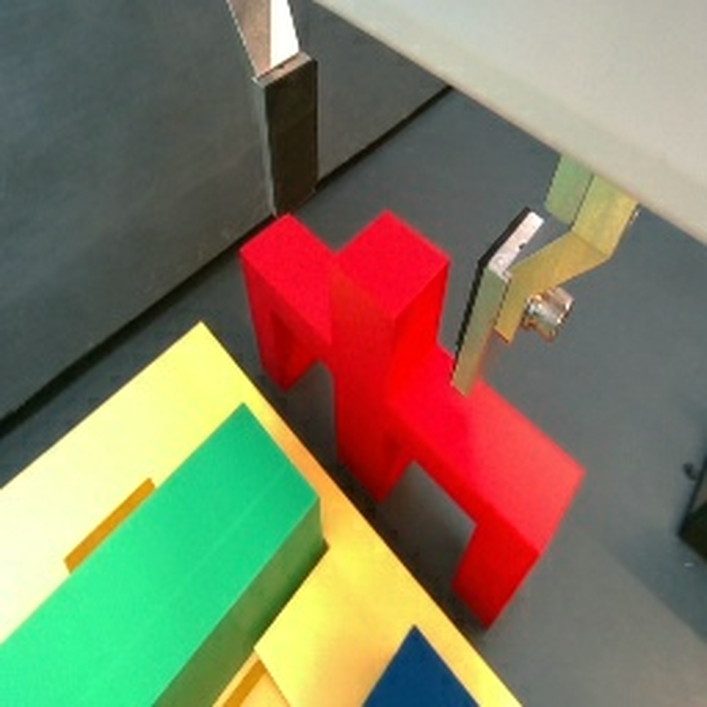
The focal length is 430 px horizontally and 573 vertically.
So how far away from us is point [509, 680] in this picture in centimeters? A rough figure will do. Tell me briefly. Looks like 18 cm.
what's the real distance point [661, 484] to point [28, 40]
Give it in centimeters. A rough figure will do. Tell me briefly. approx 38 cm
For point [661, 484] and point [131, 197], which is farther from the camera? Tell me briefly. Point [131, 197] is deeper.
